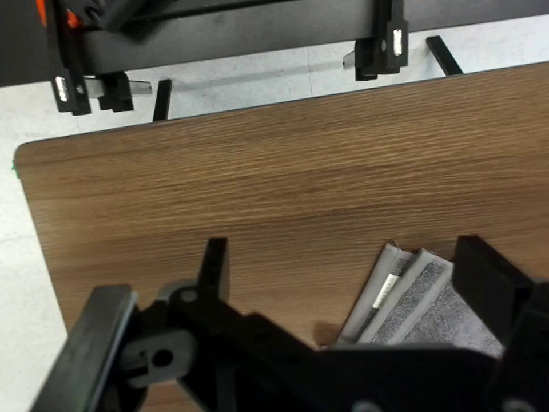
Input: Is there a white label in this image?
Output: yes
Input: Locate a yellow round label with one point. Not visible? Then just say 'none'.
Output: none
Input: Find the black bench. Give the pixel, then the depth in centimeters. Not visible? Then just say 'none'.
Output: (x=250, y=35), 37 centimetres
